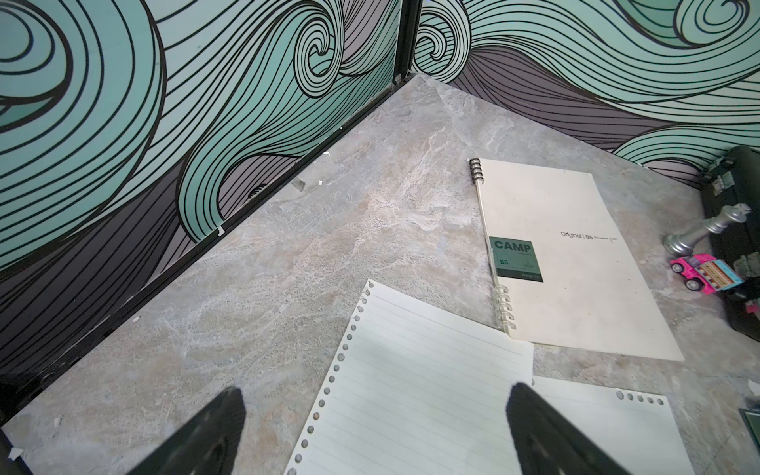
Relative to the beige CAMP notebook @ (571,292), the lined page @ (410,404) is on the left in the image.
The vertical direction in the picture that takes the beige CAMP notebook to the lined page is down.
